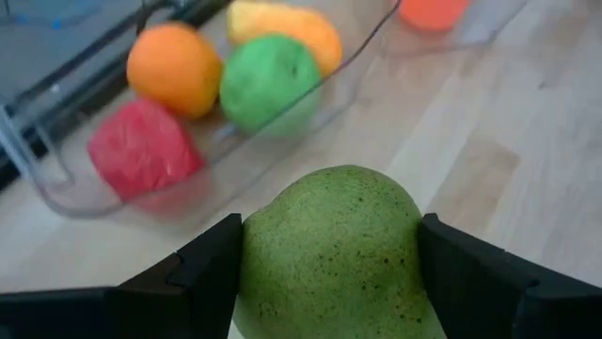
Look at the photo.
For the orange located at column 174, row 62 to get to the round green fruit located at column 270, row 70, it must be dragged across the image to the right.
In the camera's frame, moving the orange located at column 174, row 62 to where the green pear located at column 331, row 281 is takes 108 mm right, 116 mm down and 152 mm back.
Considering only the image's vertical axis, the way the round green fruit located at column 270, row 70 lies from the green pear is up.
versus the round green fruit located at column 270, row 70, the green pear in camera depth: closer
